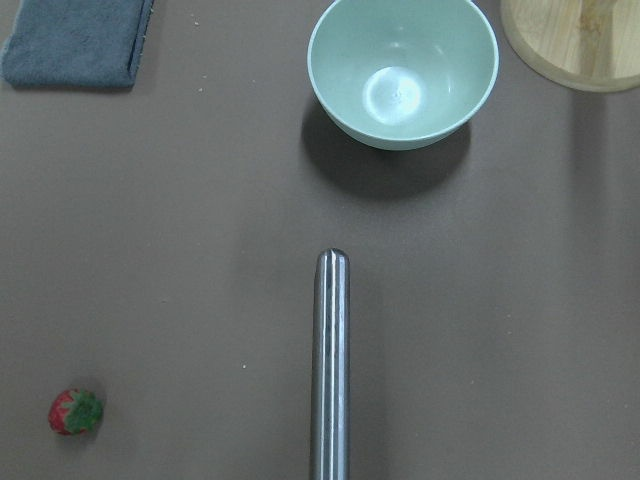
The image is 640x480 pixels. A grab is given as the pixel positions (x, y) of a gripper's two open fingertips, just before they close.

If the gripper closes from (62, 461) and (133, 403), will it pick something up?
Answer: No

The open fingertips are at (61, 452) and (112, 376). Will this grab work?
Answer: Yes

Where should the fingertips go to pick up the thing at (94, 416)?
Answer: [[80, 372], [85, 448]]

